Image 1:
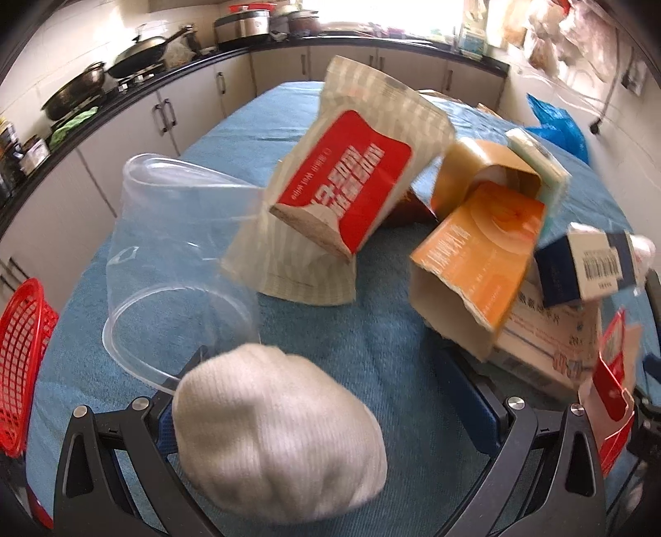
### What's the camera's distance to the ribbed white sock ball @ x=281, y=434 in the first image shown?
55 millimetres

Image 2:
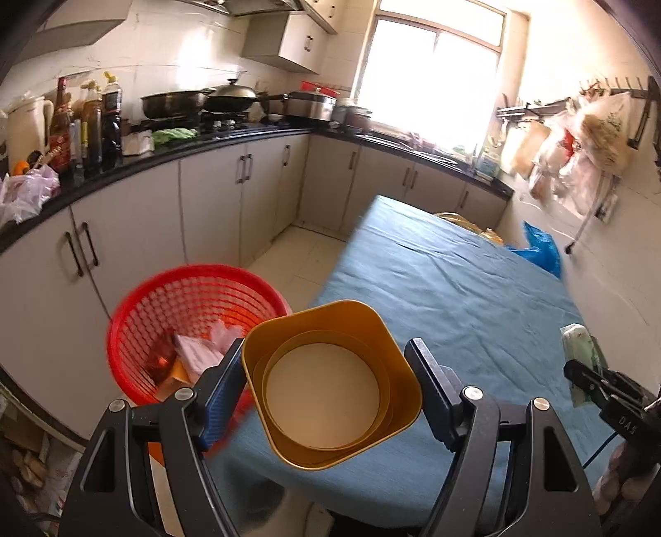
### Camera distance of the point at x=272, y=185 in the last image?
1361 millimetres

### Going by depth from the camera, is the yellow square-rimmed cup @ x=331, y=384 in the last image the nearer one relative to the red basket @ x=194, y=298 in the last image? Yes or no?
Yes

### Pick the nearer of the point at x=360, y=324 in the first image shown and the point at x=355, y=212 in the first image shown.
The point at x=355, y=212 in the first image shown

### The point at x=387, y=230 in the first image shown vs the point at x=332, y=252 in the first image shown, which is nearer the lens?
The point at x=332, y=252 in the first image shown

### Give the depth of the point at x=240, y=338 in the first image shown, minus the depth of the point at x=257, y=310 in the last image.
-198 millimetres

